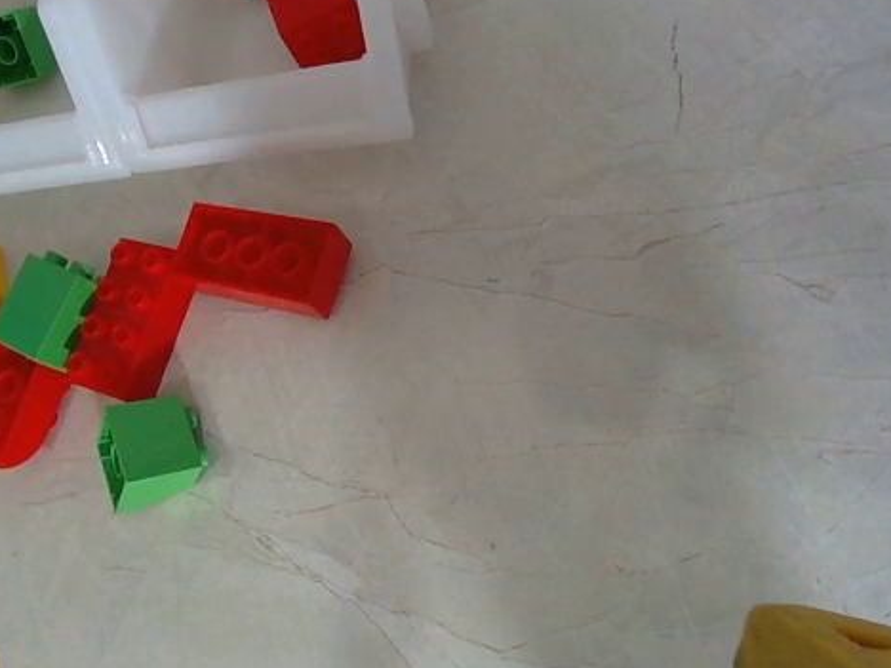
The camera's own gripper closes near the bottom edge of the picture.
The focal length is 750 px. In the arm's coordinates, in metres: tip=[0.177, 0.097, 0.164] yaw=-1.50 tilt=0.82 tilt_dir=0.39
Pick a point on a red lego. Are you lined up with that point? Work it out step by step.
Red lego: at (256, 257)
Where the gripper would land if it went straight down: (524, 625)
Error right in the image: about -0.087 m
Error up in the image: about 0.131 m
Image right, in the arm's axes = (cos(yaw), sin(yaw)) = (cos(-1.50), sin(-1.50)) = (0.071, -0.997)
Image up, in the arm's axes = (-sin(yaw), cos(yaw)) = (0.997, 0.071)
Move = error right * image right + error up * image up = -0.087 * (0.071, -0.997) + 0.131 * (0.997, 0.071) = (0.124, 0.096) m
New position = tip + move = (0.177, 0.097) + (0.124, 0.096) = (0.301, 0.193) m
Length of the move = sqrt(0.124^2 + 0.096^2) = 0.157 m
Lined up (within 0.02 m)? 0.157 >= 0.02, so no
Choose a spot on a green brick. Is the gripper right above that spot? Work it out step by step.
Green brick: at (44, 309)
Where the gripper would land if it went straight down: (524, 625)
Error right in the image: about -0.175 m
Error up in the image: about 0.121 m
Image right, in the arm's axes = (cos(yaw), sin(yaw)) = (cos(-1.50), sin(-1.50)) = (0.071, -0.997)
Image up, in the arm's axes = (-sin(yaw), cos(yaw)) = (0.997, 0.071)
Move = error right * image right + error up * image up = -0.175 * (0.071, -0.997) + 0.121 * (0.997, 0.071) = (0.108, 0.183) m
New position = tip + move = (0.177, 0.097) + (0.108, 0.183) = (0.285, 0.280) m
Length of the move = sqrt(0.108^2 + 0.183^2) = 0.212 m
Lined up (within 0.02 m)? 0.212 >= 0.02, so no
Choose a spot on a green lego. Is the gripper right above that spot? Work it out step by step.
Green lego: at (155, 453)
Where the gripper would land if it went straight down: (524, 625)
Error right in the image: about -0.125 m
Error up in the image: about 0.060 m
Image right, in the arm's axes = (cos(yaw), sin(yaw)) = (cos(-1.50), sin(-1.50)) = (0.071, -0.997)
Image up, in the arm's axes = (-sin(yaw), cos(yaw)) = (0.997, 0.071)
Move = error right * image right + error up * image up = -0.125 * (0.071, -0.997) + 0.060 * (0.997, 0.071) = (0.051, 0.129) m
New position = tip + move = (0.177, 0.097) + (0.051, 0.129) = (0.228, 0.226) m
Length of the move = sqrt(0.051^2 + 0.129^2) = 0.139 m
Lined up (within 0.02 m)? 0.139 >= 0.02, so no
